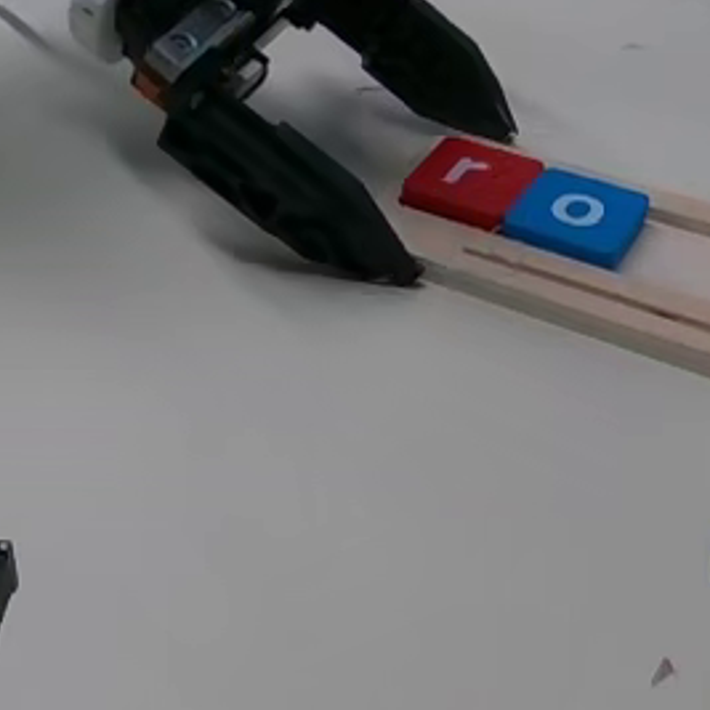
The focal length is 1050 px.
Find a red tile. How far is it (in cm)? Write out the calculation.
Pixel: (469, 182)
Endpoints: (421, 167), (520, 198)
Size in the image = √((520 - 421)² + (198 - 167)²) = 104 px
Actual size ≈ 2.8 cm
Depth = focal length × actual size / size in the image = 1050 × 2.8 / 104 = 28.3 cm
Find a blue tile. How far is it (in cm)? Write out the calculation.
Pixel: (575, 216)
Endpoints: (523, 199), (637, 235)
Size in the image = √((637 - 523)² + (235 - 199)²) = 120 px
Actual size ≈ 3.1 cm
Depth = focal length × actual size / size in the image = 1050 × 3.1 / 120 = 27.1 cm
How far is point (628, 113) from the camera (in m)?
0.32
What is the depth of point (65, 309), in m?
0.27
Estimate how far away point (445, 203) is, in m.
0.28
